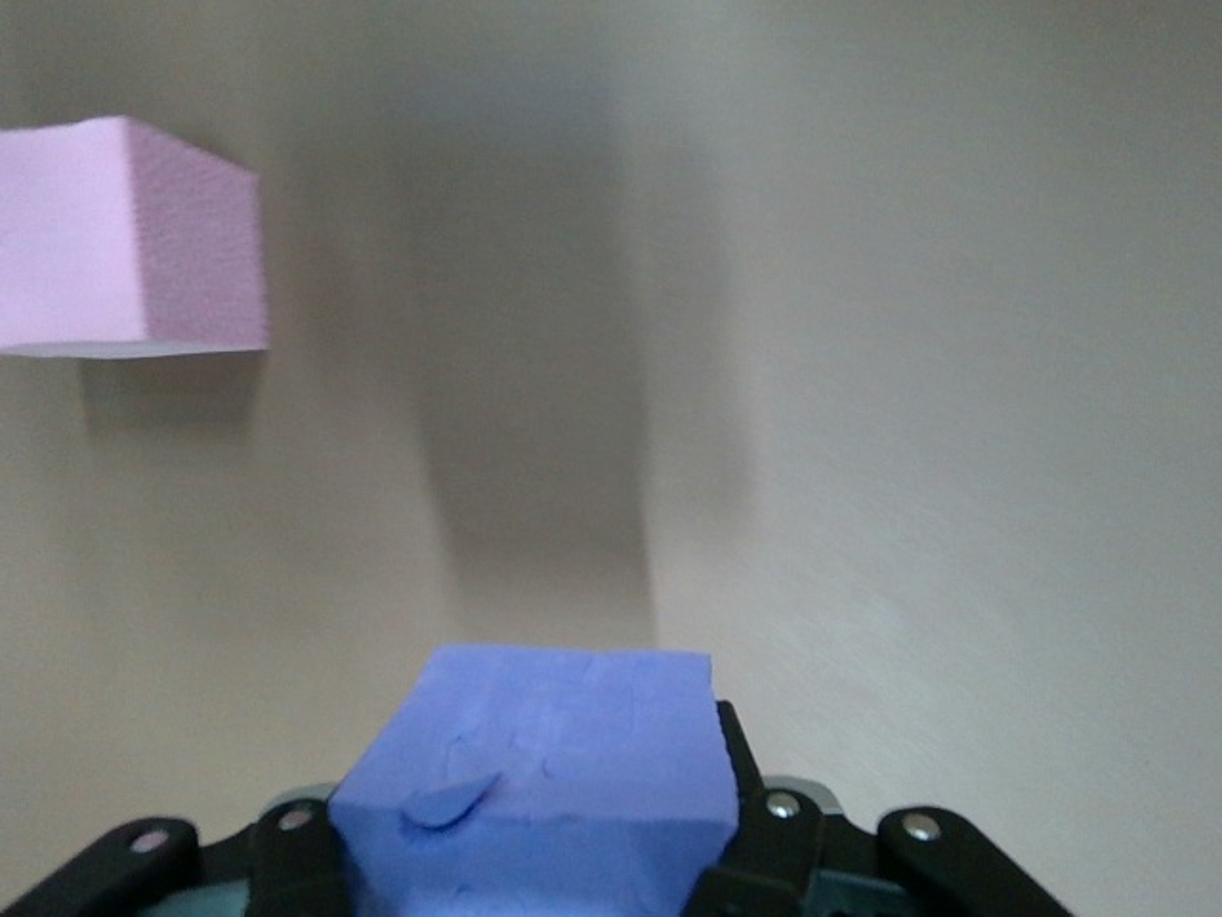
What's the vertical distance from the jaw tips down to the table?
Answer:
0.087 m
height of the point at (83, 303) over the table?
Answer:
0.060 m
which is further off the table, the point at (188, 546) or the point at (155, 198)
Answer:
the point at (155, 198)
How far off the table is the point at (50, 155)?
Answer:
0.059 m
